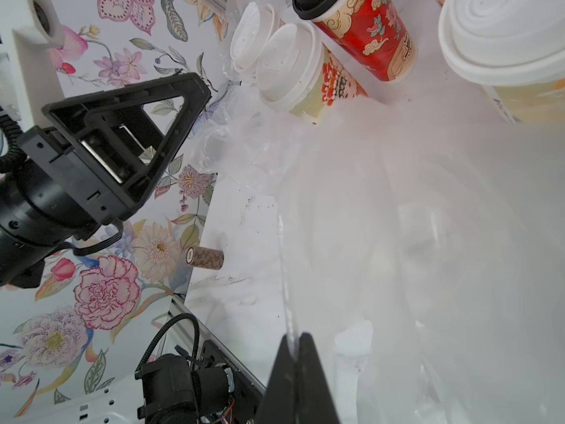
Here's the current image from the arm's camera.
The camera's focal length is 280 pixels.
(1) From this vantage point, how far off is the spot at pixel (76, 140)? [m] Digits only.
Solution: 0.152
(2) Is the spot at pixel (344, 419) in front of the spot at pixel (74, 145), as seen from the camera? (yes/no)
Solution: no
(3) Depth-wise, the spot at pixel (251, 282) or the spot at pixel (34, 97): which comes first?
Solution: spot at pixel (34, 97)
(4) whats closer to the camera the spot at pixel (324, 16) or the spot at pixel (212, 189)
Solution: spot at pixel (324, 16)
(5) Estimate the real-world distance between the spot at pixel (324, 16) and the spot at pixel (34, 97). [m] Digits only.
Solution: 0.252
